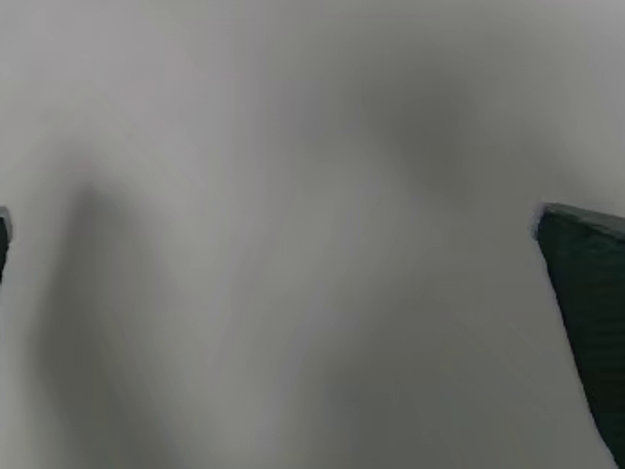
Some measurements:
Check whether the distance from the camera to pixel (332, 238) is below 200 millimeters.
yes

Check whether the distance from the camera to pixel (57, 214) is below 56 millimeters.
no

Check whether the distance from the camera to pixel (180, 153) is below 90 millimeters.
no

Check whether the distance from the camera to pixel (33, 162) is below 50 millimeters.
no

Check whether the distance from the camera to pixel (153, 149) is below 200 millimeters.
yes

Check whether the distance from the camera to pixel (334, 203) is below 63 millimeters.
no

